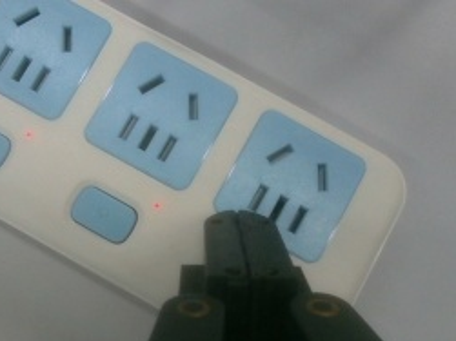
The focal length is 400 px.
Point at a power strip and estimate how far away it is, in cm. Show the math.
Pixel: (59, 113)
Edges: (56, 249), (168, 39)
Span in the image = √((168 − 56)² + (249 − 39)²) = 238 px
Actual span ≈ 7.0 cm
Distance = focal length × actual span ÷ span in the image = 400 × 7.0 ÷ 238 = 11.8 cm
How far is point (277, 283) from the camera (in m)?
0.076
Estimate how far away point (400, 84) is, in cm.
14.7
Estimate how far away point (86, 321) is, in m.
0.138
